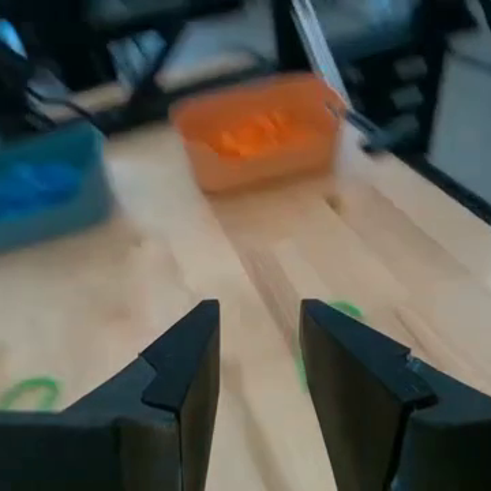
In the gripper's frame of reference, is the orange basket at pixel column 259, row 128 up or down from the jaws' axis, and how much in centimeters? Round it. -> 2 centimetres up.
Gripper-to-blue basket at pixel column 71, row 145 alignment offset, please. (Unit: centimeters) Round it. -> 17 centimetres left; 0 centimetres up.
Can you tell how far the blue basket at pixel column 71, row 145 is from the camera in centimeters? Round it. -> ~45 centimetres.
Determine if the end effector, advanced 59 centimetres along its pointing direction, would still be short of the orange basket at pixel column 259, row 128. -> No.
